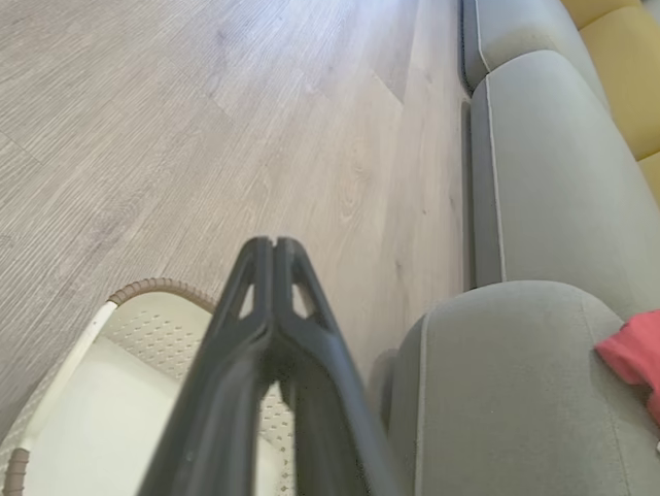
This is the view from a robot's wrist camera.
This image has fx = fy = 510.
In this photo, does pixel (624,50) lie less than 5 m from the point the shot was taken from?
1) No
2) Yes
2)

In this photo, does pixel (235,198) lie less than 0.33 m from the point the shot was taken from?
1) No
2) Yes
1)

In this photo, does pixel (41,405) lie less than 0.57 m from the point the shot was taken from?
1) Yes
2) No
1)

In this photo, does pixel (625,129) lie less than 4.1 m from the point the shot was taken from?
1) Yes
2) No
1)

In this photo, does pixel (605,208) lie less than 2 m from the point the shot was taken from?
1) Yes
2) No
1)

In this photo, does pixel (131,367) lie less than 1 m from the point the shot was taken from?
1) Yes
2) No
1)

